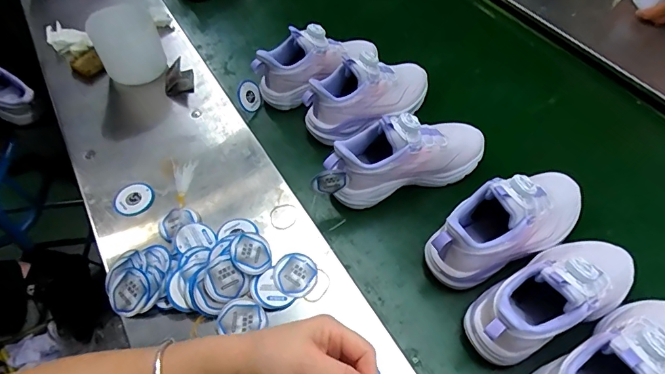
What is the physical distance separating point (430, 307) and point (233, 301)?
22.4 centimetres

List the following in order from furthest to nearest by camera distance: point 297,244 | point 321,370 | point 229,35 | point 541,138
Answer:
point 229,35 → point 541,138 → point 297,244 → point 321,370

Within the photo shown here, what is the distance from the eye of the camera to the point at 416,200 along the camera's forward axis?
58.1 centimetres

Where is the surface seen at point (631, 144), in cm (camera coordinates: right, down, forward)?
(44.5, -6.3, 62.5)

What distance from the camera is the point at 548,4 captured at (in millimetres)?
784

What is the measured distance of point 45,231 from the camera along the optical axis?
1.175 metres

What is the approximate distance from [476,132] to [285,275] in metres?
0.327

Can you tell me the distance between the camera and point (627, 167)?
1.995 ft

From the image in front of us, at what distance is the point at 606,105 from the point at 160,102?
2.292 feet

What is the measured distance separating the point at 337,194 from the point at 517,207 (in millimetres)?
214

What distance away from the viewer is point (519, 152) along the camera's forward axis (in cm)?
61.9

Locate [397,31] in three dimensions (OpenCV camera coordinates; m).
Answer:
(0.117, -0.280, 0.758)

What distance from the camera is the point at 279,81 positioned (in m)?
0.615

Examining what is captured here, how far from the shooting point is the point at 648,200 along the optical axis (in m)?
0.584

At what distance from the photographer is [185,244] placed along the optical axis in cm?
47.5

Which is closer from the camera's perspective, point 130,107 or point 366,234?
point 366,234

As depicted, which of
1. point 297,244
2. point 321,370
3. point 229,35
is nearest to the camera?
point 321,370

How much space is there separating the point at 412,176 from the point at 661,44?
58.7 cm

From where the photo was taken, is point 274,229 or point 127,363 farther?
point 274,229

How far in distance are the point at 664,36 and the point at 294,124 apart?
68.4cm

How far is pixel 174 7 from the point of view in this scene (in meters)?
0.817

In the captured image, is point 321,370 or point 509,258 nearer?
point 321,370

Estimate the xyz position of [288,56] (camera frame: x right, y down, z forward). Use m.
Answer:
(-0.068, -0.201, 0.644)
